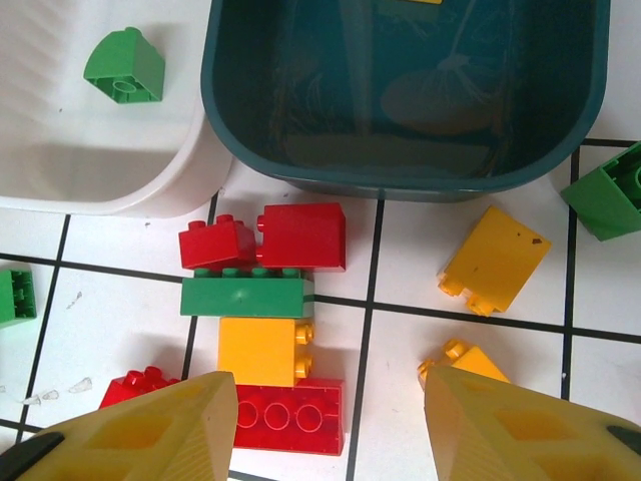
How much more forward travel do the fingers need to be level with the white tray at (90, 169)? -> 181 millimetres
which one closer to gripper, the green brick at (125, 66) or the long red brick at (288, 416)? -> the long red brick
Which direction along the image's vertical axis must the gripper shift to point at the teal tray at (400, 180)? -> up
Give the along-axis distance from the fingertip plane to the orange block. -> 79 millimetres
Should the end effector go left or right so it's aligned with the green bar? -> left
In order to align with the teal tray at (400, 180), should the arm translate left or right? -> right
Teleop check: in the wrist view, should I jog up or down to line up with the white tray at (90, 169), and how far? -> 2 millimetres up
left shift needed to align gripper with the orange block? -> yes
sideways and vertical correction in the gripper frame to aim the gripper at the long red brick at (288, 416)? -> 17 millimetres left, 87 millimetres down
